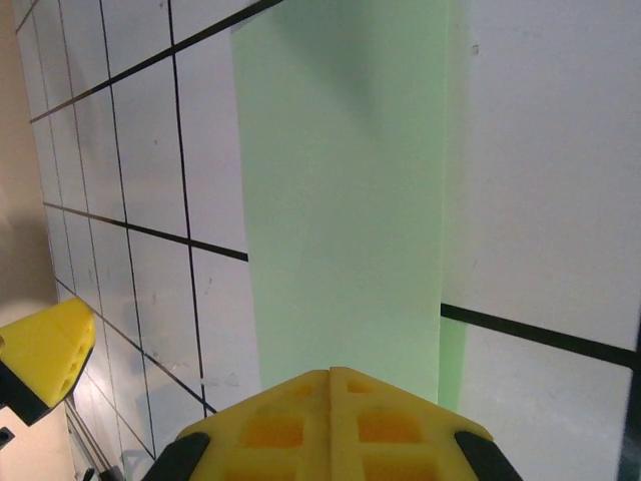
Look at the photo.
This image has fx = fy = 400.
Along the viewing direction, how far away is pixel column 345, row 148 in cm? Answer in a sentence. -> The camera's distance to pixel column 345, row 148 comes out to 12.9 centimeters.
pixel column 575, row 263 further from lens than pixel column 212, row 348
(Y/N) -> N.
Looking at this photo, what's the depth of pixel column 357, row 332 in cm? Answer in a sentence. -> The distance from the camera to pixel column 357, row 332 is 13.9 centimeters.
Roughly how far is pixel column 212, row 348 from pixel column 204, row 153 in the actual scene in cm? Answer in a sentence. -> The distance from pixel column 212, row 348 to pixel column 204, row 153 is 10.6 centimeters.
